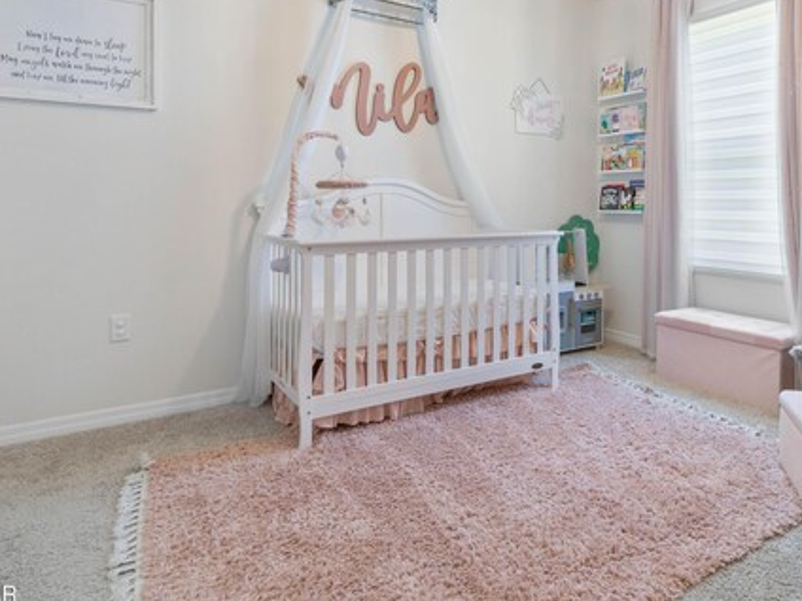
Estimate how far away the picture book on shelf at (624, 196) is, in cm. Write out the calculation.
Opposite edges: (599, 195), (643, 195)
Physical span ≈ 30.1 cm
Apparent span = 643 - 599 = 44 px
Focal length ≈ 560 px
Distance from the camera = focal length * physical span / apparent span = 560 * 30.1 / 44 = 383.1 cm
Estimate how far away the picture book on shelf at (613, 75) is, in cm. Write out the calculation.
Opposite edges: (612, 60), (612, 96)
Physical span ≈ 24.6 cm
Apparent span = 96 - 60 = 36 px
Distance from the camera = focal length * physical span / apparent span = 560 * 24.6 / 36 = 382.7 cm
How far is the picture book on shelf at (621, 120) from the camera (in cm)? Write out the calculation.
Opposite edges: (598, 121), (645, 116)
Physical span ≈ 31.1 cm
Apparent span = sqrt((645 - 598)^2 + (121 - 116)^2) = 47 px
Distance from the camera = focal length * physical span / apparent span = 560 * 31.1 / 47 = 370.6 cm
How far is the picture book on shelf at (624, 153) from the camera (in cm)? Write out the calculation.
Opposite edges: (599, 155), (644, 155)
Physical span ≈ 30.2 cm
Apparent span = 644 - 599 = 45 px
Distance from the camera = focal length * physical span / apparent span = 560 * 30.2 / 45 = 375.8 cm
